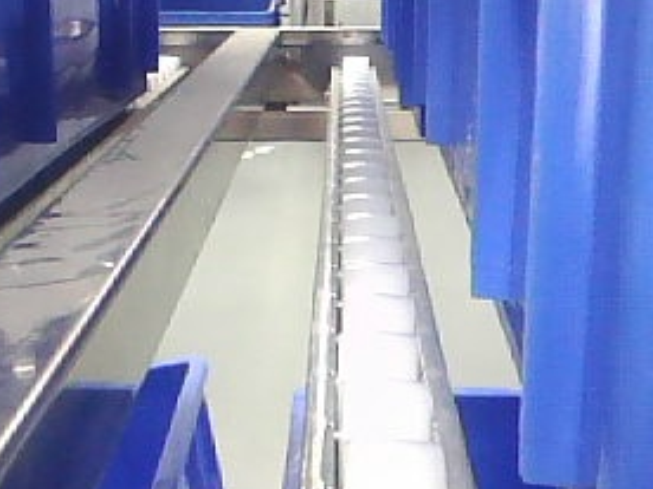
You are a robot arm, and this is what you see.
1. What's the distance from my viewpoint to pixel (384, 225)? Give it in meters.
0.503 m or so.
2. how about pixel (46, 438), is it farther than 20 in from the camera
No
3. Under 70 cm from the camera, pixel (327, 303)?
Yes
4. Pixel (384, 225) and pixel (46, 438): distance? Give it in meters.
They're about 0.268 m apart.
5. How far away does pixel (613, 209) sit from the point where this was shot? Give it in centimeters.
Roughly 20.2 cm from the viewpoint.
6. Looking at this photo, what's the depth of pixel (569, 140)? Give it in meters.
Somewhere near 0.213 m.
